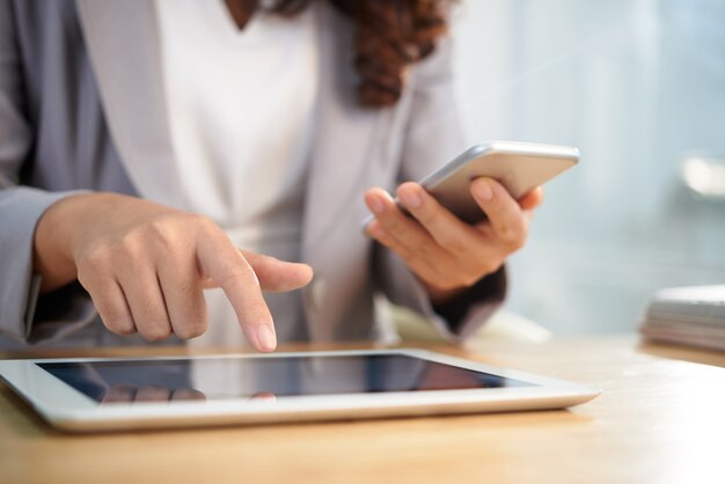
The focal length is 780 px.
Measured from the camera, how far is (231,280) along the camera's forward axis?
0.39m

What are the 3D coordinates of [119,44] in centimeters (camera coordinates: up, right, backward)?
(19, -23, -75)

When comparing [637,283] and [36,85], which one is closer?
[36,85]

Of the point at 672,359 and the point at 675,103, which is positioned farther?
the point at 675,103

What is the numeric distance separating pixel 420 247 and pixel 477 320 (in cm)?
13

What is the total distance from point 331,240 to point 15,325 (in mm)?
353

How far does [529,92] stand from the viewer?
1999 millimetres

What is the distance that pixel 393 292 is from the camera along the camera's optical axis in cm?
88

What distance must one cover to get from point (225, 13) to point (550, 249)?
131 centimetres

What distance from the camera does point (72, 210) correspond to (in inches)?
20.2

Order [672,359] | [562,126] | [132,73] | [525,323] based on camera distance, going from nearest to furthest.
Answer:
[672,359] → [132,73] → [525,323] → [562,126]

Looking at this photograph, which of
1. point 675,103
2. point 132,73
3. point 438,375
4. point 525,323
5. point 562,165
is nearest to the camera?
point 438,375

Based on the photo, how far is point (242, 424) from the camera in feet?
0.98

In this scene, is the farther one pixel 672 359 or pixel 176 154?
pixel 176 154

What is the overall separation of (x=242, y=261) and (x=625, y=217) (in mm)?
1482

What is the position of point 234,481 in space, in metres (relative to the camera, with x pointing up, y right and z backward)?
(-0.07, -0.04, -0.23)

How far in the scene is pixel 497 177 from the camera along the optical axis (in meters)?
0.53

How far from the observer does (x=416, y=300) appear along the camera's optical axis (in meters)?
0.84

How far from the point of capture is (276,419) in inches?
12.0

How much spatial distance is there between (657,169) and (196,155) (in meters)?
1.12

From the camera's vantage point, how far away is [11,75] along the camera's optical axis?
29.8 inches

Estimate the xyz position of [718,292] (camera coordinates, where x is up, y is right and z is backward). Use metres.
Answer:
(-0.05, 0.33, -0.72)

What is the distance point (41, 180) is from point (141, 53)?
173 mm
